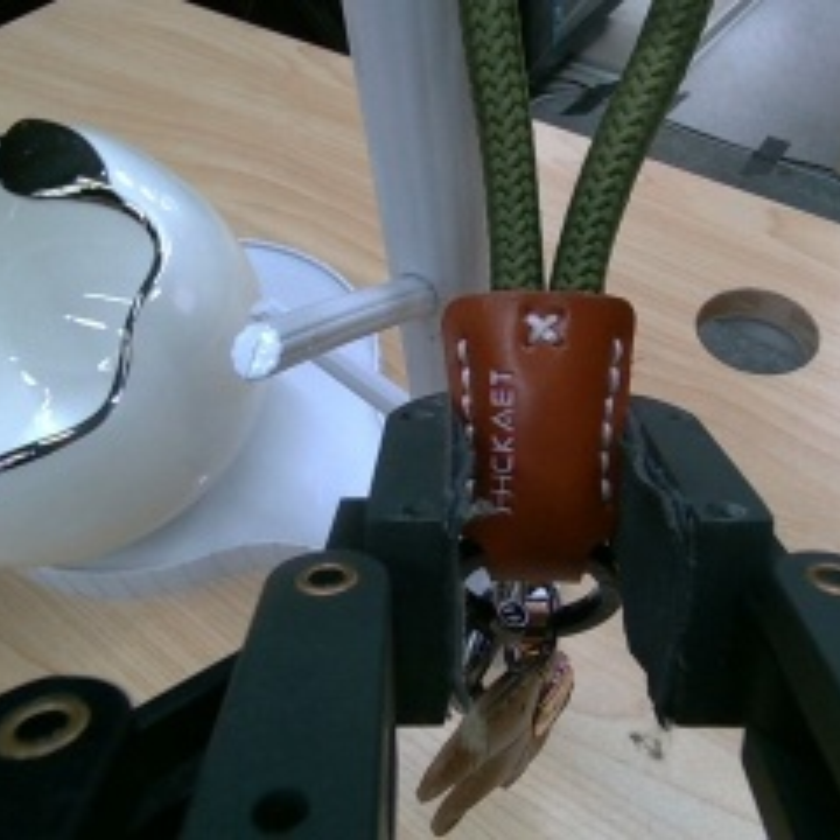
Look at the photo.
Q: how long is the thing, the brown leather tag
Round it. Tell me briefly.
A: Roughly 0.03 metres at its longest.
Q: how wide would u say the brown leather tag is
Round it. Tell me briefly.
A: Best guess: 0.02 metres.
